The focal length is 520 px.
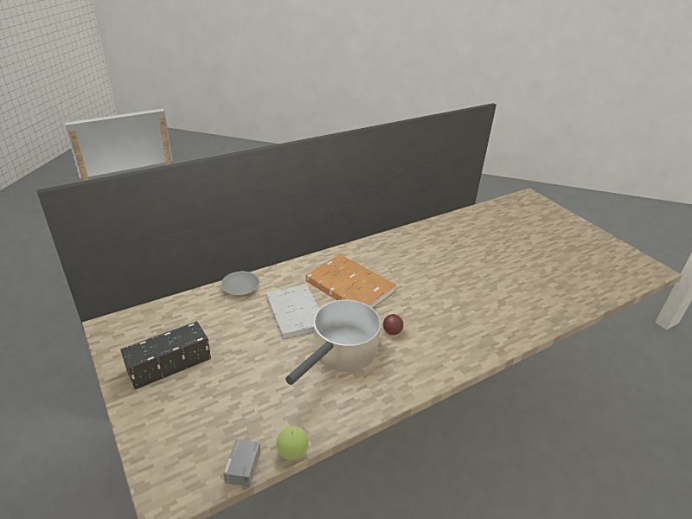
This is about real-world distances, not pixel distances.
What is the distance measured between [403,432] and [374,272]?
2.581ft

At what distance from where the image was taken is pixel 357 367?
131.3 cm

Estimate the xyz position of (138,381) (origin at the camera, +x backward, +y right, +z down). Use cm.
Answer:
(-123.4, -48.7, 28.6)

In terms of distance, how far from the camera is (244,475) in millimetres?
1039

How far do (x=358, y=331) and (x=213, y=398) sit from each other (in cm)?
41.9

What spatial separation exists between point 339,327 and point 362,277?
0.698 feet

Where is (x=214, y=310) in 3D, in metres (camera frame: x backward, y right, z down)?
(-1.478, -0.369, 0.145)

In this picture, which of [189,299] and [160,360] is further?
[189,299]

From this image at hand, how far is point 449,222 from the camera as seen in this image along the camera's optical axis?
1921mm

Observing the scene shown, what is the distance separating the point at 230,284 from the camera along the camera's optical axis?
1.569m

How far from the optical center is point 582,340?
252.3 centimetres

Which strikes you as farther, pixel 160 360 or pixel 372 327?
pixel 372 327

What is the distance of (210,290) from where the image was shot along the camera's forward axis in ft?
5.088

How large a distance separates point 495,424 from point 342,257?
3.292ft

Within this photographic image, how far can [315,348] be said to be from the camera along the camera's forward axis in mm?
1348

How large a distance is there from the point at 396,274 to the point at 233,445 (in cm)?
76.2

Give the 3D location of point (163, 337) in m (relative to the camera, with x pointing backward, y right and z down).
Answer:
(-1.281, -0.445, 0.191)

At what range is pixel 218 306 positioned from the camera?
149.3 cm

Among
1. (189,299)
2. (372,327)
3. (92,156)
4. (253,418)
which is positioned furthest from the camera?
(92,156)

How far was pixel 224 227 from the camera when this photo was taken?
6.018 ft

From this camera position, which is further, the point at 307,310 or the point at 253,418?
the point at 307,310

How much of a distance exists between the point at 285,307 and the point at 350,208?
2.417ft

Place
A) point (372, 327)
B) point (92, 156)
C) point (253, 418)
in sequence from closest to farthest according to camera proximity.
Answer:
point (253, 418), point (372, 327), point (92, 156)
